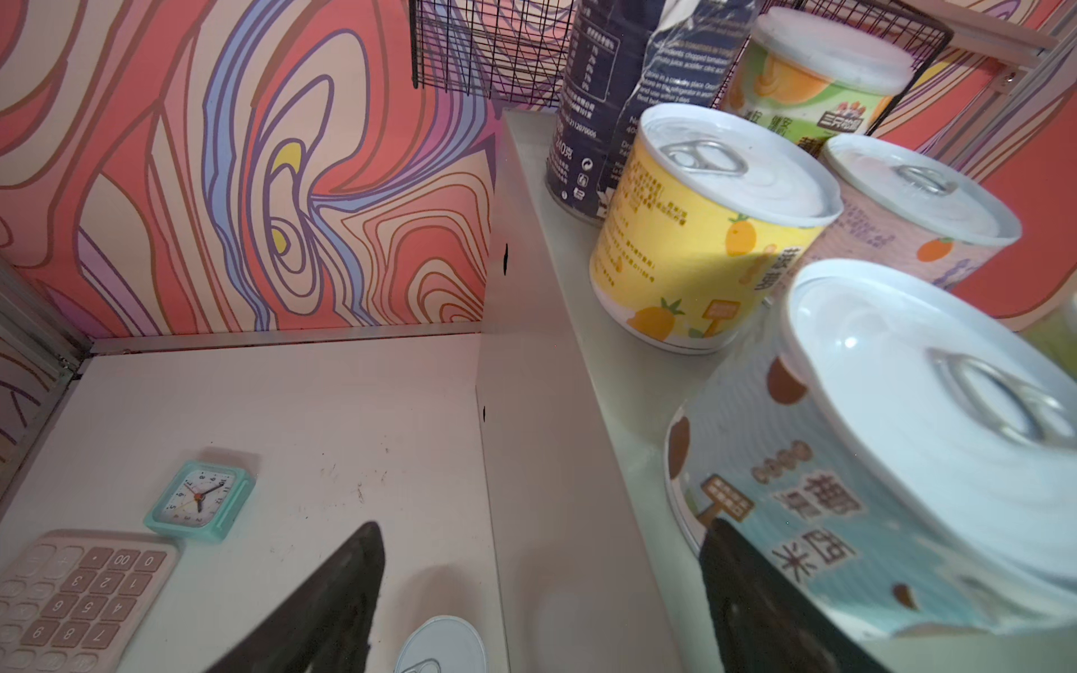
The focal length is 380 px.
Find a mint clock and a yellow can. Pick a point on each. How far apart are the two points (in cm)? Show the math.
Mint clock: at (199, 503), depth ~ 36.7 cm
Yellow can: at (727, 199), depth ~ 11.3 cm
Offset in the image plane ~ 43.5 cm
Depth offset = 36.7 - 11.3 = 25.4 cm
Distance = sqrt(offset in the image plane**2 + depth offset**2) = sqrt(43.5**2 + 25.4**2) = 50.4 cm
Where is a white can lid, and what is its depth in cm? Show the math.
Position in the image: (723, 155)
Edges: (640, 119), (840, 211)
Apparent size = sqrt((840 - 640)**2 + (211 - 119)**2) = 220 px
Actual size ~ 7.3 cm
Depth = focal length * actual size / apparent size = 380 * 7.3 / 220 = 12.6 cm
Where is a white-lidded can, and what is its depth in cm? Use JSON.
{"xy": [877, 436], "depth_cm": 6.9}
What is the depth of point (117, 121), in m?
0.342
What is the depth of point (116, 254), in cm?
42.2
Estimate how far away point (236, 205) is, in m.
0.418
